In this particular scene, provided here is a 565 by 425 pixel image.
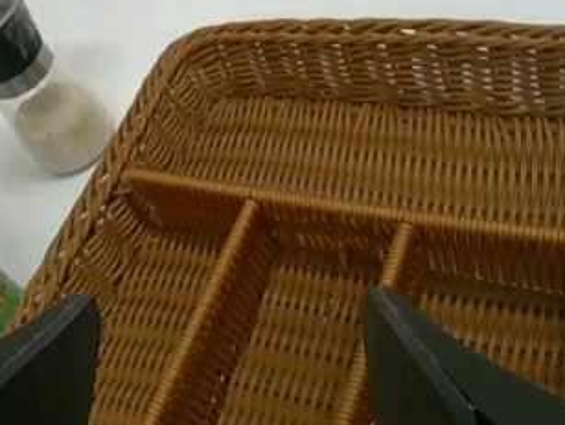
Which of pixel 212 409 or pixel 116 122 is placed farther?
pixel 116 122

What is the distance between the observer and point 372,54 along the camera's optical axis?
43.3cm

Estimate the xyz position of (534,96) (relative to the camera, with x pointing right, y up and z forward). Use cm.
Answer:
(14.0, 6.5, 40.8)

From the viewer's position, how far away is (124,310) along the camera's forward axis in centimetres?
42.5

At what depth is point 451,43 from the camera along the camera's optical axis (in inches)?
15.94

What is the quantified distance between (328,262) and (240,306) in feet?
0.186

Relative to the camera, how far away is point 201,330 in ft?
1.145

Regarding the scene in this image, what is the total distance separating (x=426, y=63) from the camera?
0.422 metres

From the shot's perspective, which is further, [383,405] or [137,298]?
[137,298]

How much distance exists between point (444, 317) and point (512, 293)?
35 mm

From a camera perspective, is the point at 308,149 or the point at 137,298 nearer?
the point at 137,298

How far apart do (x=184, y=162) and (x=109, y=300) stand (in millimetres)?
106

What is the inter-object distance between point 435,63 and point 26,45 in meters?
0.249

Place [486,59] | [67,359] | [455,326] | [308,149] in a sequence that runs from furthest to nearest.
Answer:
1. [308,149]
2. [486,59]
3. [455,326]
4. [67,359]

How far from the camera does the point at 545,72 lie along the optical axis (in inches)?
15.50

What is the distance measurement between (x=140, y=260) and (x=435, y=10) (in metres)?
0.264

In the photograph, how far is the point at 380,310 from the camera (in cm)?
13.1

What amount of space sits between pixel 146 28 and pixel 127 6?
0.136 ft

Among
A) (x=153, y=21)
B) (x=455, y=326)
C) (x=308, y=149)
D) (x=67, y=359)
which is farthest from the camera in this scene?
(x=153, y=21)

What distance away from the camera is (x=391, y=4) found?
0.523m

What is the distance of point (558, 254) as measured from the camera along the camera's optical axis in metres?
0.323

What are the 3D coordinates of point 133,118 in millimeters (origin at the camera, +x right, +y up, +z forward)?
(-92, 58, 442)

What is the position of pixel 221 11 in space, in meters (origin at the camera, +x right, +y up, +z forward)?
(-0.049, 0.160, 0.575)
